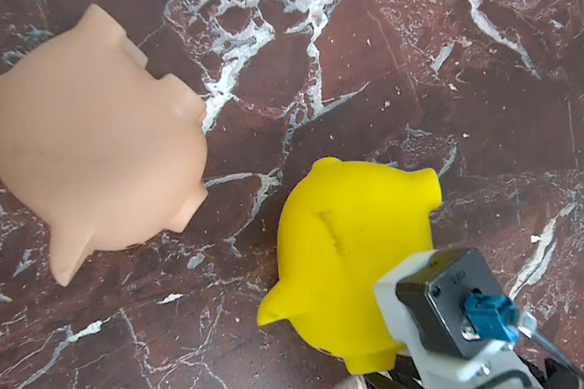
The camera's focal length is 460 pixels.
Query: If pixel rows were numbered from the bottom of the photo upward, which of the bright yellow plastic piggy bank at (343,254) or the peach rounded plastic piggy bank at (94,153) would sit on a lower-numbered row?
Result: the bright yellow plastic piggy bank
Query: Cropping away the half of the image without the peach rounded plastic piggy bank at (94,153), which half would be kept, left or right?
Result: left
Query: In pixel coordinates, is x of the bright yellow plastic piggy bank at (343,254) minus x of the peach rounded plastic piggy bank at (94,153) negative or positive?
Result: positive
